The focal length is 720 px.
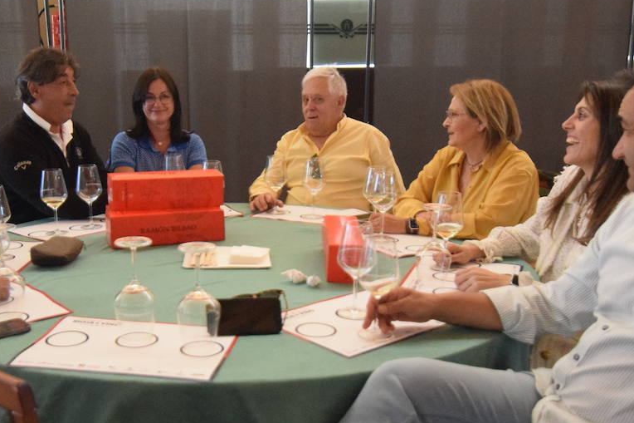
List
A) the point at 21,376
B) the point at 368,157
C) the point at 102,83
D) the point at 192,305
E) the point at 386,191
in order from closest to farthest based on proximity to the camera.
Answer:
the point at 21,376, the point at 192,305, the point at 386,191, the point at 368,157, the point at 102,83

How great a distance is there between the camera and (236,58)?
222 inches

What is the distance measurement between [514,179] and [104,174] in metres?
2.13

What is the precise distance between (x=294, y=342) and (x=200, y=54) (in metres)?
4.35

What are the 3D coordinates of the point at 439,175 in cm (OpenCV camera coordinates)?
(58, -17, 352)

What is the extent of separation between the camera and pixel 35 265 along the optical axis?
2.20 metres

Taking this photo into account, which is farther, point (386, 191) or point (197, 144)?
point (197, 144)

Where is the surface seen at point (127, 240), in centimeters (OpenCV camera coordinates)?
(-51, 8, 188)

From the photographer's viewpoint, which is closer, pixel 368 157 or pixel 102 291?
pixel 102 291

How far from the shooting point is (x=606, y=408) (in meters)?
1.53

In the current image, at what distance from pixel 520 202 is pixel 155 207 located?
1536 millimetres

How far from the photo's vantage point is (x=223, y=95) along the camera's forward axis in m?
5.66

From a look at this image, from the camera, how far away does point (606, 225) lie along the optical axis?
1.87 metres

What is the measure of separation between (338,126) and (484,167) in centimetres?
99

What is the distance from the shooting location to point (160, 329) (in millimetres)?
1658

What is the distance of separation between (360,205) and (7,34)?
3.18 metres

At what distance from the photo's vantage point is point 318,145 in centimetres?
399

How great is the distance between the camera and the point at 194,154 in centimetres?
427

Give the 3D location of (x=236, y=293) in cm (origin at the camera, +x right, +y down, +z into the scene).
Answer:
(-22, 22, 194)

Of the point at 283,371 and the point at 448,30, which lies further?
the point at 448,30

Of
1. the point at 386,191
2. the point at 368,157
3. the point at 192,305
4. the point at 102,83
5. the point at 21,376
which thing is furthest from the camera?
the point at 102,83

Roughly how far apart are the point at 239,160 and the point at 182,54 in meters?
0.93

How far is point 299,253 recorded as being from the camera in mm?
2438
